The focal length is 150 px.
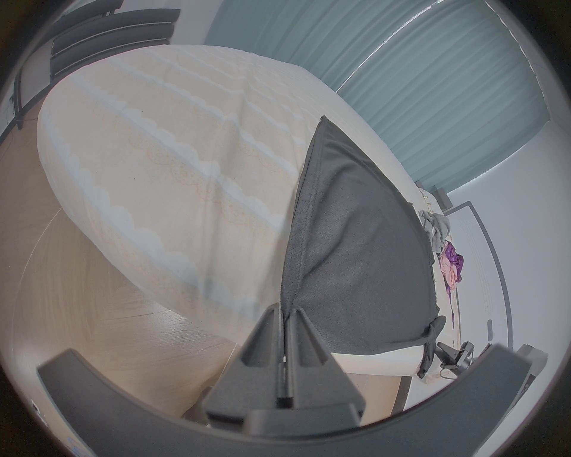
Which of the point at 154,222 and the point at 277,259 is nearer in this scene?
the point at 154,222

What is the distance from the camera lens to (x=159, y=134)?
0.104 m

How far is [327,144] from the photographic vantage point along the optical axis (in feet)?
0.852

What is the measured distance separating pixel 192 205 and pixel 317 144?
8.65 inches

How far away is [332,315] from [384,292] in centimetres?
11.4

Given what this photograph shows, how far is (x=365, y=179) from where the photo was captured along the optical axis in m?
0.293

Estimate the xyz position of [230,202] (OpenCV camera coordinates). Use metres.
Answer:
(-0.044, -0.022, 0.123)

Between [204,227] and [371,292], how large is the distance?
202 mm

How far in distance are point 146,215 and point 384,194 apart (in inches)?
16.98

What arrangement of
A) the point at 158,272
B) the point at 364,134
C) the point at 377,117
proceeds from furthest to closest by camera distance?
the point at 377,117, the point at 364,134, the point at 158,272

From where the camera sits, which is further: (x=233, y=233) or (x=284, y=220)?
(x=284, y=220)

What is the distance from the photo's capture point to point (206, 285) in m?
0.095

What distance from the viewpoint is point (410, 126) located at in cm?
105.7

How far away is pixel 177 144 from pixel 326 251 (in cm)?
17.6

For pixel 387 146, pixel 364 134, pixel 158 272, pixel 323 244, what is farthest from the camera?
pixel 387 146

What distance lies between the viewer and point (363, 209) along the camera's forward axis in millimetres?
234

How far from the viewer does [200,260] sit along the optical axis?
0.097 m

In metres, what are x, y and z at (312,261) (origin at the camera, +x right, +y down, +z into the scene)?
(0.026, 0.031, 0.142)

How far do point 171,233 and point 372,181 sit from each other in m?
0.372

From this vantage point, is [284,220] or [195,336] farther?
[195,336]

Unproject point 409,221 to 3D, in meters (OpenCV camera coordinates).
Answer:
(0.388, -0.023, 0.400)

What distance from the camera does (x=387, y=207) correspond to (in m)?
0.310

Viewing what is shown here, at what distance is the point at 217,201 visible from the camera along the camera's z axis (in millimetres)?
116
